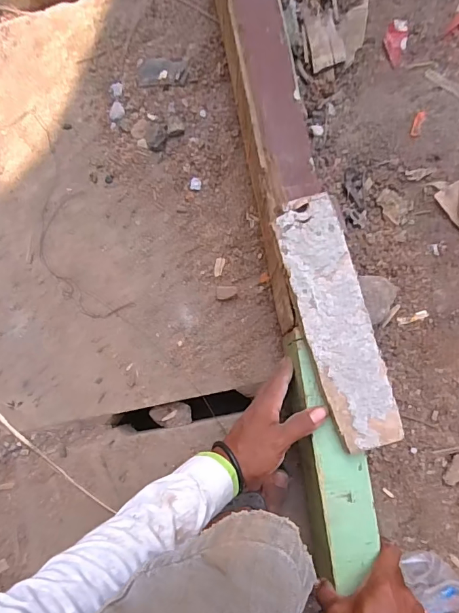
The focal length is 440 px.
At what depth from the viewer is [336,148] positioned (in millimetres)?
639

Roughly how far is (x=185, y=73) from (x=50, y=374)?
17.90 inches

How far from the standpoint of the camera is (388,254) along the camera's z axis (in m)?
0.59

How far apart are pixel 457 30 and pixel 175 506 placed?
2.061 ft

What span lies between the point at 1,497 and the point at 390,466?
549 mm

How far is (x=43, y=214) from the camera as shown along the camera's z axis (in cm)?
64.3

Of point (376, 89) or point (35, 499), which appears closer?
point (35, 499)

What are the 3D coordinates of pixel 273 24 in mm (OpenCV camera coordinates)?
(40, -287, 551)

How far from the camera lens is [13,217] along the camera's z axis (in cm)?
63.9

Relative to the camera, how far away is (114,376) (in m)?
0.59

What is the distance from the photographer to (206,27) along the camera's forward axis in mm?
688

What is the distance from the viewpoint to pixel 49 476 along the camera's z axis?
0.57 meters

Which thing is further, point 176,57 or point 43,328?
point 176,57

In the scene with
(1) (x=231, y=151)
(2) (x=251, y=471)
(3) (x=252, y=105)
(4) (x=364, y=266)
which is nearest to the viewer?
(2) (x=251, y=471)

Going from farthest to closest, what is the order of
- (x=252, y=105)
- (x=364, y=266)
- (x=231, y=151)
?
1. (x=231, y=151)
2. (x=364, y=266)
3. (x=252, y=105)

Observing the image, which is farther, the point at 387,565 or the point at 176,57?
the point at 176,57

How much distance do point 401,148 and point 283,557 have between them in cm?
54.3

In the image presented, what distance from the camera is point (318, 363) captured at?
17.66 inches

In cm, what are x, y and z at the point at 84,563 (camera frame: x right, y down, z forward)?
(-11.5, 20.4, 29.9)

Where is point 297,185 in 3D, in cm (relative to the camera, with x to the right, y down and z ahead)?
(6.6, -11.5, 50.8)

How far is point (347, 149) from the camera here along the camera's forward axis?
636 millimetres

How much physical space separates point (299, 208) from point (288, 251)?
1.81 inches

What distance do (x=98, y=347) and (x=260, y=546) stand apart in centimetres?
45.5
